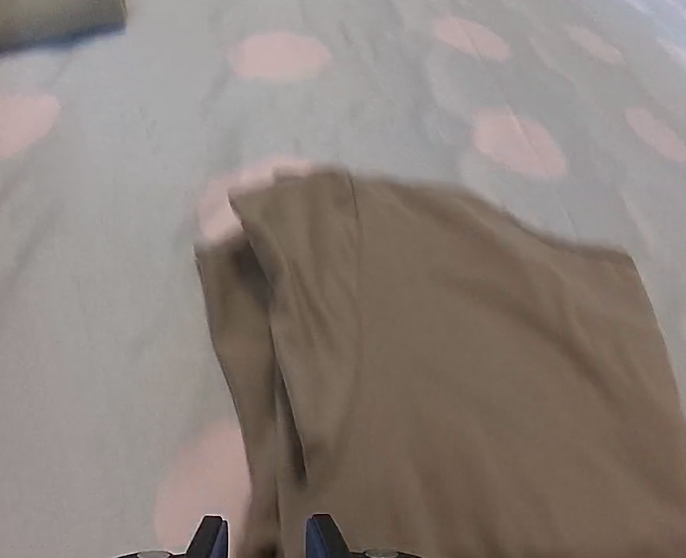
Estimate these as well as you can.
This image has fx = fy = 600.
the point at column 581, row 542-to-point at column 535, row 76 depth gap: 10.3 inches.
the point at column 193, row 290 ↔ the point at column 356, row 522 distance: 5.2 inches.
the point at column 625, row 73 camera depth: 21.1 inches.
depth to the point at column 132, row 286: 10.2 inches.
distance camera to the point at column 193, row 290: 10.4 inches.
sensor-to-point at column 356, row 522 distance: 7.2 inches.
distance from the point at column 581, row 542 to the point at column 625, row 73: 19.5 inches.
distance from camera to the point at column 445, row 444: 8.2 inches.
